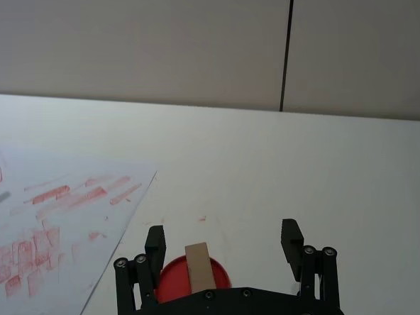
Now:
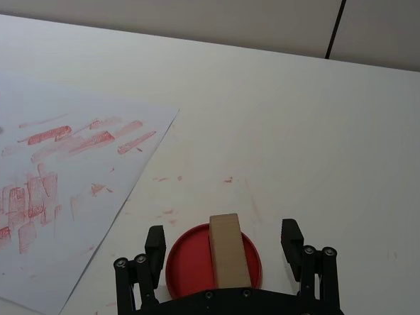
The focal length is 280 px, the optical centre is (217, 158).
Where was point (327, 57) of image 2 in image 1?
[281, 109]
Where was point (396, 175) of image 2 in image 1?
[338, 201]
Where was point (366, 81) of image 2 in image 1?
[311, 128]
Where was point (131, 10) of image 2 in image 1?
[116, 84]
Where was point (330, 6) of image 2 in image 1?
[274, 73]
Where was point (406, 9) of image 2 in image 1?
[331, 72]
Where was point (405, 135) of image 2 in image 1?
[344, 168]
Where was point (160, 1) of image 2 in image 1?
[140, 76]
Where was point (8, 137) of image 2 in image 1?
[15, 199]
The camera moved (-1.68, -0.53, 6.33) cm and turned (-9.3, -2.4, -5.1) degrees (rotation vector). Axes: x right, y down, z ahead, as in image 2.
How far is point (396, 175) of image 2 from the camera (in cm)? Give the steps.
Match in image 1: (338, 201)
Lens distortion: small
Without the rotation = (338, 201) rotated by (9.3, 2.4, 5.1) degrees = (348, 167)
Disparity in x = 348 - 396 = -48 px
Pixels from centre = 348 - 217 = 131 px
Depth = (focal length * move right - pixels from centre * move ahead) / disparity = (280 * (-1.68) - 131 * 6.33) / (-48) = (-470.4 - 829.23) / (-48) = -1299.63 / (-48) = 27.1 cm
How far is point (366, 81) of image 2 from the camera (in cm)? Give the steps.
Match in image 1: (311, 128)
Lens distortion: small
Without the rotation = (311, 128) rotated by (9.3, 2.4, 5.1) degrees = (332, 90)
Disparity in x = 332 - 366 = -34 px
Pixels from centre = 332 - 217 = 115 px
Depth = (focal length * move right - pixels from centre * move ahead) / disparity = (280 * (-1.68) - 115 * 6.33) / (-34) = (-470.4 - 727.95) / (-34) = -1198.35 / (-34) = 35.2 cm
